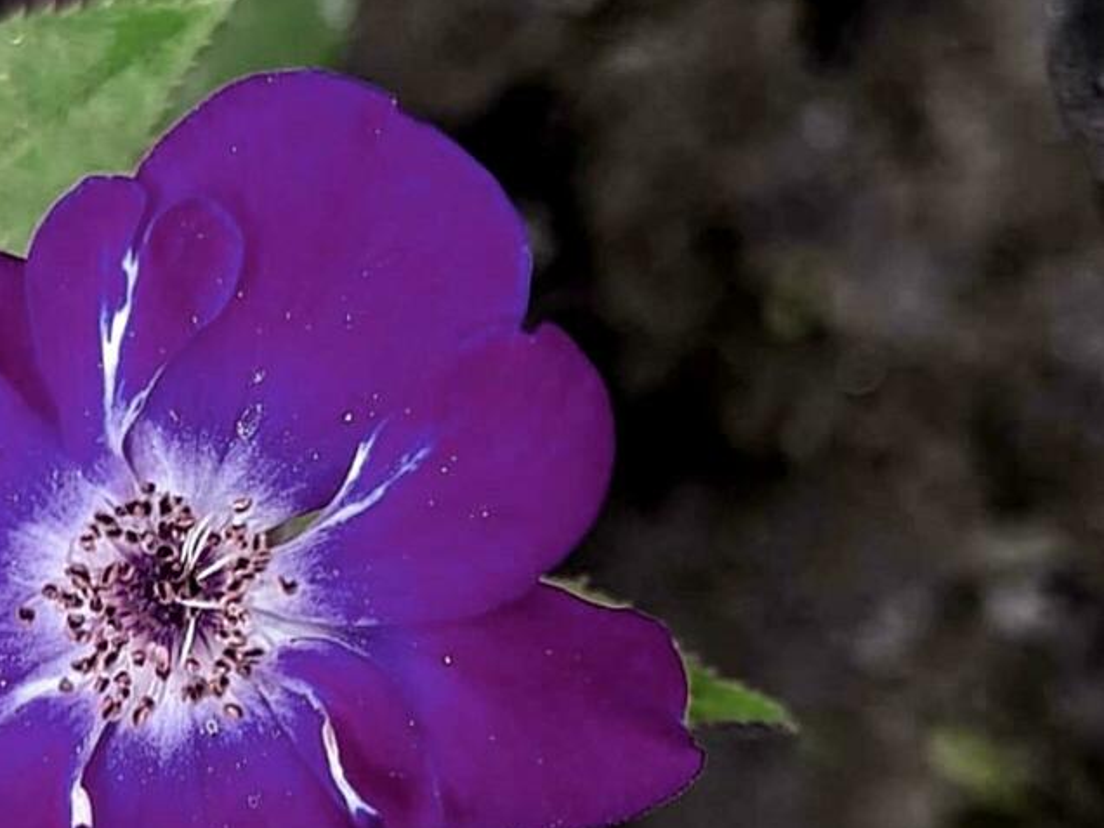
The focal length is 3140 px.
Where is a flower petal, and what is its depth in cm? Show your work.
Pixel: (332, 266)
Edges: (297, 506), (360, 85)
Size in the image = √((360 − 297)² + (506 − 85)²) = 426 px
Physical size ≈ 2.9 cm
Depth = focal length × physical size / size in the image = 3140 × 2.9 / 426 = 21.4 cm
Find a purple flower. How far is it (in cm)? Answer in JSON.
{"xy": [179, 577], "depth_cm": 22.7}
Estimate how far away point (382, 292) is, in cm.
21.2
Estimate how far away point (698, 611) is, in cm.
32.3
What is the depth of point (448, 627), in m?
0.217
